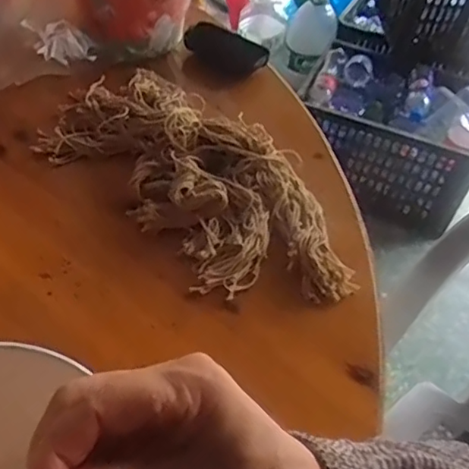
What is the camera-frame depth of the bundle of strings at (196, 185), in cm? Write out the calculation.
Edges: (93, 82), (336, 300)
Real size across the view ≈ 32.3 cm
Apparent size = sqrt((336 - 93)^2 + (300 - 82)^2) = 326 px
Focal length ≈ 570 px
Depth = focal length * real size / apparent size = 570 * 32.3 / 326 = 56.5 cm
